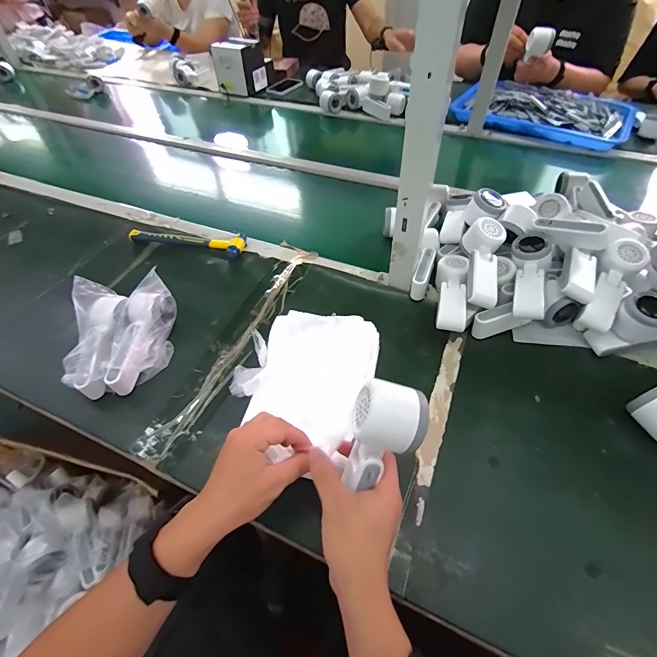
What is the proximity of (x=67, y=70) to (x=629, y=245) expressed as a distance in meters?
2.071

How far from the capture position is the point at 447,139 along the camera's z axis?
40.72 inches

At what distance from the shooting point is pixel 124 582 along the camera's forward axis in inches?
12.80

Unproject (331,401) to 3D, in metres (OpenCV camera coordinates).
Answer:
(0.005, 0.093, 0.473)

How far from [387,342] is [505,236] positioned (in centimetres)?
26.5

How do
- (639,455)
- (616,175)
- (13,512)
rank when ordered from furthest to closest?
(616,175) > (13,512) > (639,455)

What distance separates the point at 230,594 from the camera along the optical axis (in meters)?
0.541

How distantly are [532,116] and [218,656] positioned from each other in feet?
4.395

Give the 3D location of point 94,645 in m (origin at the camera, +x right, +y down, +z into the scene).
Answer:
(-0.184, 0.250, 0.302)

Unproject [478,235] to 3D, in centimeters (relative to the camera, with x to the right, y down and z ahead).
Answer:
(25.1, -15.7, 59.1)

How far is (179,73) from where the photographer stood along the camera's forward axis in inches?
51.81

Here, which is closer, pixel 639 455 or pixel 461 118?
pixel 639 455

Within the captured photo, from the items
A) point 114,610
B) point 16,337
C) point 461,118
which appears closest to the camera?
point 114,610

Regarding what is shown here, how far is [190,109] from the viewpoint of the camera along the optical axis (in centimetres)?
161.1

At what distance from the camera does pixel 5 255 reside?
73.5cm

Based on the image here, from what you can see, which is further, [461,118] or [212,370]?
[461,118]

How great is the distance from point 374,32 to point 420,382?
1.483 metres

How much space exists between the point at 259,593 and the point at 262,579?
0.017 m

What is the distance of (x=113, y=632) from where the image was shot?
0.308 metres

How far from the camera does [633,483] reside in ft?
1.419

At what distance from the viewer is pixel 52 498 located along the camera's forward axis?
2.506ft

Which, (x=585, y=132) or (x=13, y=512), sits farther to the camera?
(x=585, y=132)

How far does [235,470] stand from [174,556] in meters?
0.080
